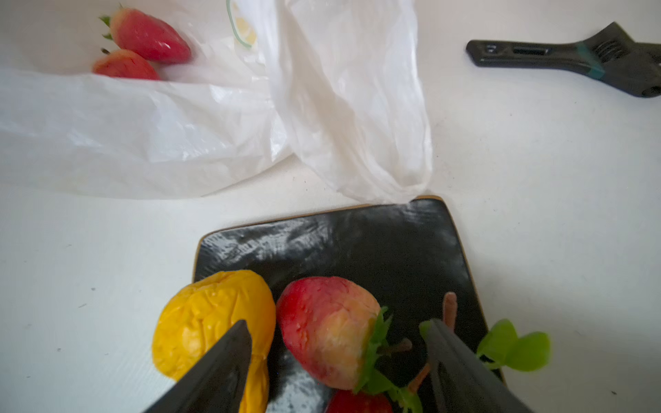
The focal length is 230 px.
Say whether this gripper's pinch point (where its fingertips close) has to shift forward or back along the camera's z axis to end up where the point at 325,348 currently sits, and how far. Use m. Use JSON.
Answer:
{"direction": "forward", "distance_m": 0.024}

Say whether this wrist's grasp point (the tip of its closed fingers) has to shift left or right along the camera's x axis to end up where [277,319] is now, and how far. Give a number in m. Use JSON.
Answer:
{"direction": "left", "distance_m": 0.038}

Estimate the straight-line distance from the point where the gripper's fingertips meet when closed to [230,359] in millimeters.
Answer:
39

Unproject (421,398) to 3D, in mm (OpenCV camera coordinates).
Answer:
(47, 105, 132)

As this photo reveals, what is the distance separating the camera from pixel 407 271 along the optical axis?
0.552ft

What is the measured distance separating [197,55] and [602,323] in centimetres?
45.4

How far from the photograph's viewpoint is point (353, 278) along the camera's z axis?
172mm

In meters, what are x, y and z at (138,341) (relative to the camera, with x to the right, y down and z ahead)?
(-0.155, 0.103, 0.180)

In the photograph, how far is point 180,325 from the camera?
11.8 cm

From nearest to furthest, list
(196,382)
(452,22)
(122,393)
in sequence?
(196,382) → (122,393) → (452,22)

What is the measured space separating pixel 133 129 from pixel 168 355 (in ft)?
0.399

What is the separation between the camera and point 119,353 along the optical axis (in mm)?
179

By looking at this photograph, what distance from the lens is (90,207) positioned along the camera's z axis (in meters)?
0.225

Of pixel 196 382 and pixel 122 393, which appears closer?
pixel 196 382

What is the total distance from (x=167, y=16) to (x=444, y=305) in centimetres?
47.0

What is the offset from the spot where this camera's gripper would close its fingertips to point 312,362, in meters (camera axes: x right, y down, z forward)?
(-0.012, 0.028, 0.026)

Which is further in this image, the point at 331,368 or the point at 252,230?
the point at 252,230

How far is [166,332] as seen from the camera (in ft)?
0.393

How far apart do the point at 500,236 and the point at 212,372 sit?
20.5 cm

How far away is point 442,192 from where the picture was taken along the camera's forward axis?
0.661 ft

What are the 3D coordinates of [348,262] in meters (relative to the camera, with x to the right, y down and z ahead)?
(0.008, 0.044, 0.175)

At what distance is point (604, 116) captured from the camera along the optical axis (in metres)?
0.216

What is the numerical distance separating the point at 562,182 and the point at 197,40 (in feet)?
1.398

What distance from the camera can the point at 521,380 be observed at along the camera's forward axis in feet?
0.500

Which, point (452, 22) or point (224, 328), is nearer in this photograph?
point (224, 328)

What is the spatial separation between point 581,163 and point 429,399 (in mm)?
221

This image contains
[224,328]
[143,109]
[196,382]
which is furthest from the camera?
[143,109]
